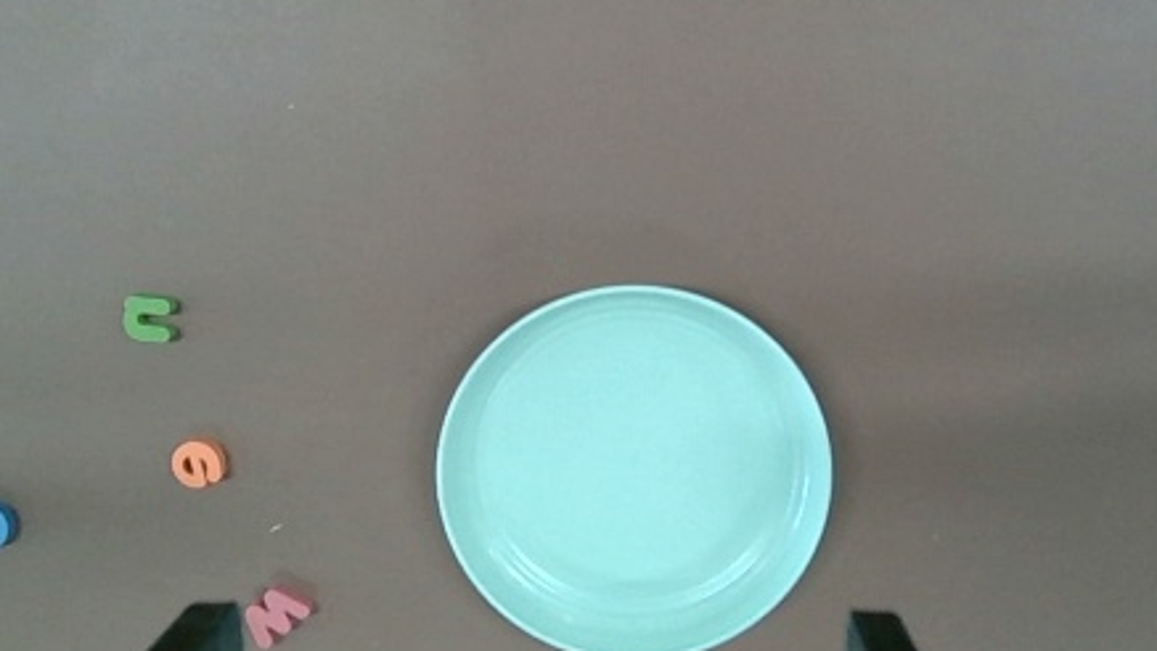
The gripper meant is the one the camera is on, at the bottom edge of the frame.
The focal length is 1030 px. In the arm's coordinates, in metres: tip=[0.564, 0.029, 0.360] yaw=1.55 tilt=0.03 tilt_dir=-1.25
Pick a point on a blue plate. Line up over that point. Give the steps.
Blue plate: at (634, 453)
Where the gripper would land: (609, 295)
Offset right in the image ≈ 0.011 m
Offset up in the image ≈ -0.087 m
Image right, in the arm's axes = (cos(yaw), sin(yaw)) = (cos(1.55), sin(1.55)) = (0.021, 1.000)
Image up, in the arm's axes = (-sin(yaw), cos(yaw)) = (-1.000, 0.021)
Move = offset right × image right + offset up × image up = 0.011 × (0.021, 1.000) + (-0.087) × (-1.000, 0.021) = (0.087, 0.009) m
Target = tip + move = (0.564, 0.029) + (0.087, 0.009) = (0.651, 0.038) m
Length of the move = √(0.087² + 0.009²) = 0.087 m
Lined up before moving (within 0.02 m)? 0.087 ≥ 0.02, so no
